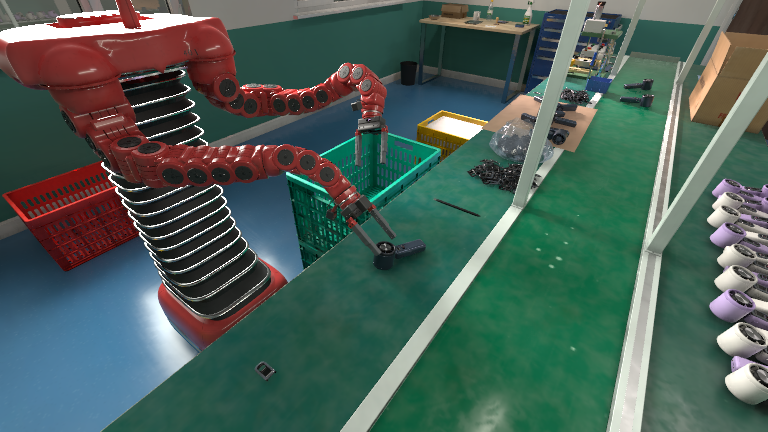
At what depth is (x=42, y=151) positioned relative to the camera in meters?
2.171

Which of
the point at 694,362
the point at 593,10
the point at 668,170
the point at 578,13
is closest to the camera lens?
the point at 694,362

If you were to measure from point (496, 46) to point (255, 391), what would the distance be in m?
4.955

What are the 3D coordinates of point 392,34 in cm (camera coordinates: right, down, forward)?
(11.2, -239.4, 455.0)

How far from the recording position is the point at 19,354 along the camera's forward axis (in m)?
1.546

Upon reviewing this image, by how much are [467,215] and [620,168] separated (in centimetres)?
79.1

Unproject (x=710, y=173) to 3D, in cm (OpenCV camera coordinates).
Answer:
(80.3, -10.4, 84.8)

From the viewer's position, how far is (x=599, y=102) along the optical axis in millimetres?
2104

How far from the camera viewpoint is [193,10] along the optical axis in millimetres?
2565

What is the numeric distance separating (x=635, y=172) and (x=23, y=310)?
2.941 metres

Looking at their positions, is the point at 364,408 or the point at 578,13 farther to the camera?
the point at 578,13

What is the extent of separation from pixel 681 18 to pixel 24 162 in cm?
556.3

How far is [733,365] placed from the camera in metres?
0.734

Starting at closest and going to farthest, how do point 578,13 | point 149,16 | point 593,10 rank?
point 578,13 → point 149,16 → point 593,10

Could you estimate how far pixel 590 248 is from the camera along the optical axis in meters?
1.048

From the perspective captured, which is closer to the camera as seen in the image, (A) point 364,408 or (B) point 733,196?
(A) point 364,408

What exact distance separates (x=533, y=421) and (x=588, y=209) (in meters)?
0.816

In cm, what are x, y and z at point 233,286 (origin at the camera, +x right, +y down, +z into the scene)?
(-65.4, 30.7, 150.0)

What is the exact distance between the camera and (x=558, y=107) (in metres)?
1.891

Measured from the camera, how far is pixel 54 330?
1646 mm

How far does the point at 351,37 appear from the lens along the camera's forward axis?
3.969m

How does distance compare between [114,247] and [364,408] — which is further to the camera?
[114,247]

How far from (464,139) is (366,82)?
64.61 inches
